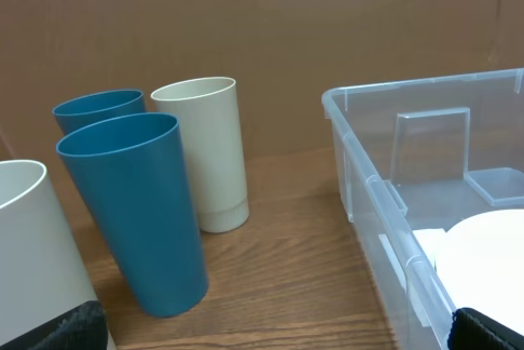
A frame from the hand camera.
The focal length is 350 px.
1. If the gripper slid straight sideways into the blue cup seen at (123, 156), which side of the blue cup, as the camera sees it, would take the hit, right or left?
Right.
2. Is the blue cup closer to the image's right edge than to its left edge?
No.
